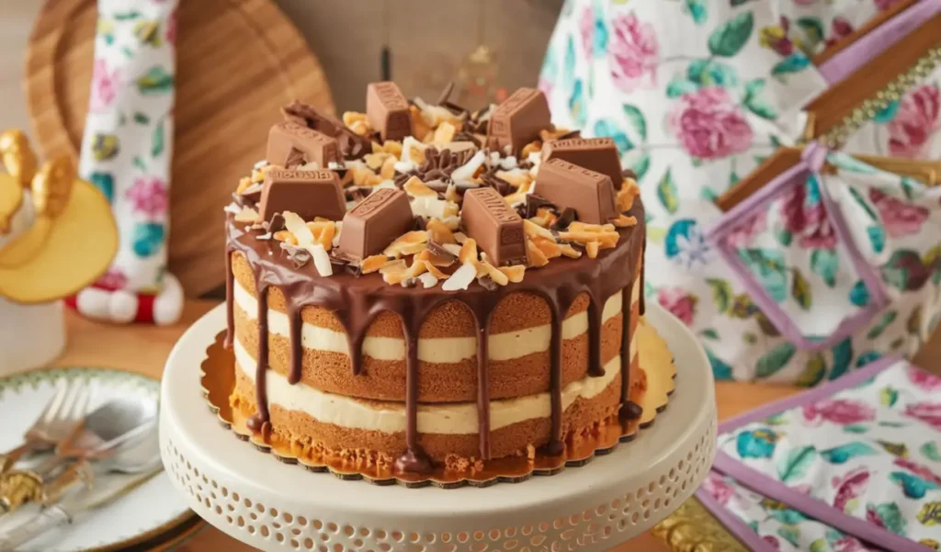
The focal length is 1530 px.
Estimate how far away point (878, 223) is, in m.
0.915
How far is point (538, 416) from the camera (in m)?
0.707
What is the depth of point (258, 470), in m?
0.692
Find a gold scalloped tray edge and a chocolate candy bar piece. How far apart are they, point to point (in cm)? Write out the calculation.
Gold scalloped tray edge: at (494, 475), depth ≈ 69.0 cm
Chocolate candy bar piece: at (302, 194), depth ≈ 71.0 cm
Offset in the image plane ≈ 15.6 cm
Depth offset = 71.0 − 69.0 = 2.0 cm
Straight-line distance = √(offset in the image plane² + depth offset²) = √(15.6² + 2.0²) = 15.7 cm
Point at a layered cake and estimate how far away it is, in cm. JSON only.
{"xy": [435, 285], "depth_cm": 66.6}
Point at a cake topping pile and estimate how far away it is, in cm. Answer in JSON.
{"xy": [435, 189], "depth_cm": 74.8}
